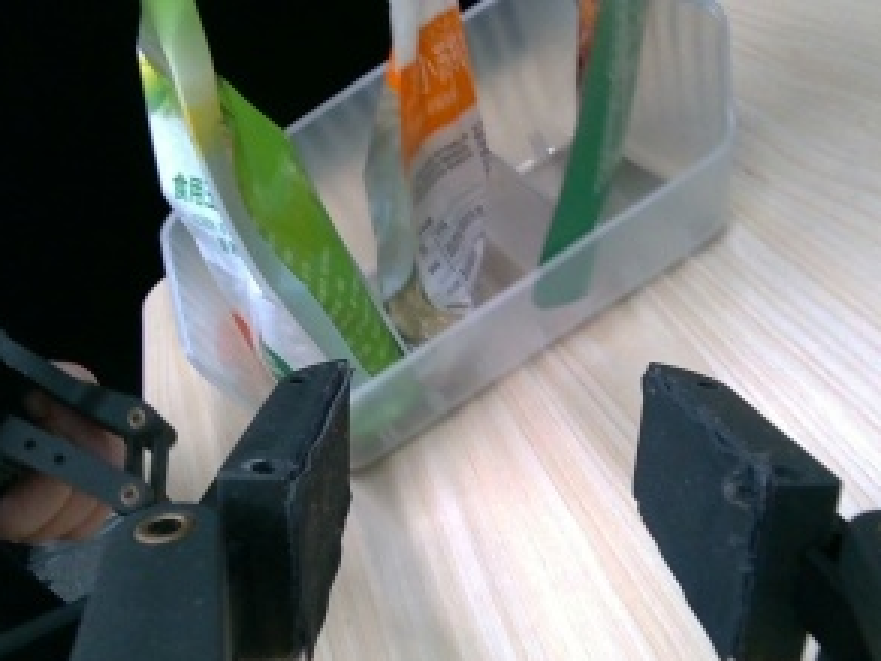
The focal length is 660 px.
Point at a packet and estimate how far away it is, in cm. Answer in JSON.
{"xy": [429, 152], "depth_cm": 25.7}
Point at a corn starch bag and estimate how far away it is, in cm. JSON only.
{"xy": [242, 218], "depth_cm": 21.4}
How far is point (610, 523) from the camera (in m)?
0.23
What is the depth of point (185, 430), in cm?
36.7
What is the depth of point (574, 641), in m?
0.21
